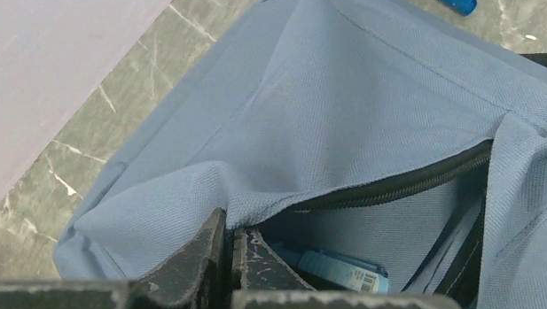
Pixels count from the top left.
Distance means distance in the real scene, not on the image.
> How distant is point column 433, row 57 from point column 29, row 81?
43.6cm.
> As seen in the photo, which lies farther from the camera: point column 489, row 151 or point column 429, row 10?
Point column 429, row 10.
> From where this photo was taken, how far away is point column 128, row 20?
50.5cm.
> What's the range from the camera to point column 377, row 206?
22.4cm.
